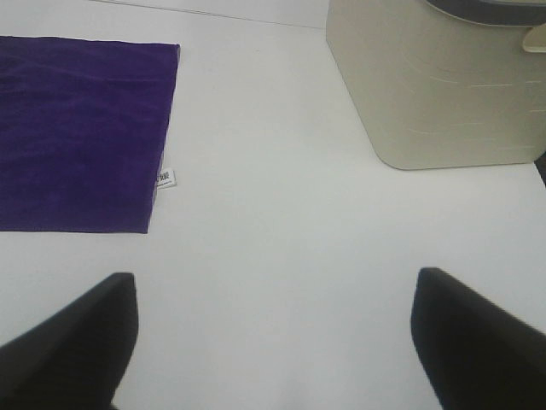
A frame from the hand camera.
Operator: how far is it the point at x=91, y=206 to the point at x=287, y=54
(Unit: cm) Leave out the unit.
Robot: 35.2
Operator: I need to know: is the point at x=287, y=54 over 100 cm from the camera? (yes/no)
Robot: No
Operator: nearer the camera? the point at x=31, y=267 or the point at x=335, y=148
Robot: point at x=31, y=267
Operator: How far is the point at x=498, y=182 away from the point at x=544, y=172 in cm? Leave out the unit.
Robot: 6.3
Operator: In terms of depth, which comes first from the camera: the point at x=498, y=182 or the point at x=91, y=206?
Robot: point at x=91, y=206
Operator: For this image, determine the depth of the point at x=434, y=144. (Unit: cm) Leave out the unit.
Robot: 45.4
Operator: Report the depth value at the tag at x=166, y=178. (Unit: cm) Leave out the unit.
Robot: 45.2
